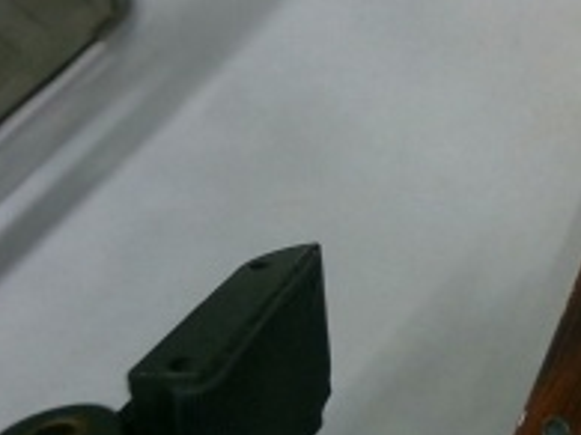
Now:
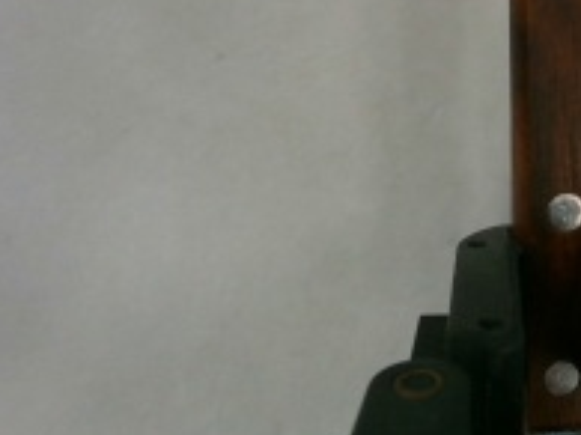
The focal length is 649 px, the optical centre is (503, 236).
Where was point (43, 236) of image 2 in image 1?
[474, 191]
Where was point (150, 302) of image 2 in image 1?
[541, 266]
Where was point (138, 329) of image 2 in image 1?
[524, 286]
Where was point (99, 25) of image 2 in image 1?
[564, 52]
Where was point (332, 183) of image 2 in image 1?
out of view
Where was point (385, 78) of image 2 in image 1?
out of view
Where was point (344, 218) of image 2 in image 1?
out of view
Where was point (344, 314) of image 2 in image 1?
out of view
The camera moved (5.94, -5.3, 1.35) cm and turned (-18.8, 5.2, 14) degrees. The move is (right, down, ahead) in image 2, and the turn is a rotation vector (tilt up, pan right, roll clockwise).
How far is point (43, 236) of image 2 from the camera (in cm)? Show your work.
In image 1: (474, 191)
Lens distortion: too large to triangulate
Depth by eye ≈ 12.1 cm
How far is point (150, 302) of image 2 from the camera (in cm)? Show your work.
In image 1: (541, 266)
Lens distortion: small
Without the rotation = (541, 266) rotated by (18.8, -5.2, -14) degrees = (462, 47)
Shift in x = 462 − 150 = 312 px
Pixels from centre = 462 − 503 = -41 px
Depth = (focal length × move right − pixels from centre × move ahead) / shift = (649 × 5.94 − (-41) × 1.35) / 312 = (3855.06 − (-55.35)) / 312 = 3910.41 / 312 = 12.5 cm
